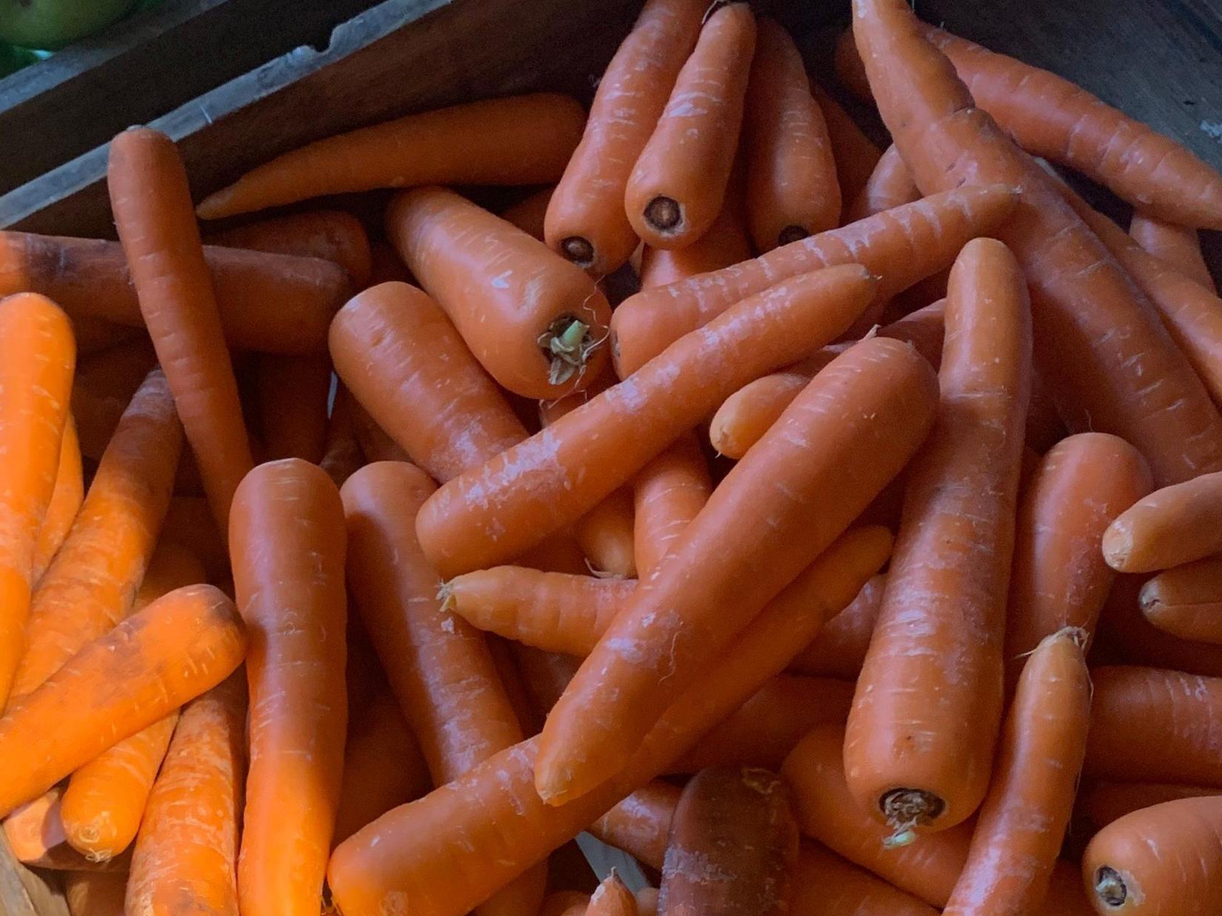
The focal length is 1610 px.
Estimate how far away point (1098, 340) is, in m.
0.513
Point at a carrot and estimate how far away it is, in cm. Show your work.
Location: (950, 570)
Edge pixels: (904, 839), (1002, 250)
Apparent size = √((1002 - 904)² + (839 - 250)²) = 597 px
True size ≈ 16.8 cm
Distance = focal length × true size / apparent size = 1610 × 16.8 / 597 = 45.3 cm
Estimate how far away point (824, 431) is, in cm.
46.3
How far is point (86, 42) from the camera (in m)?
0.612
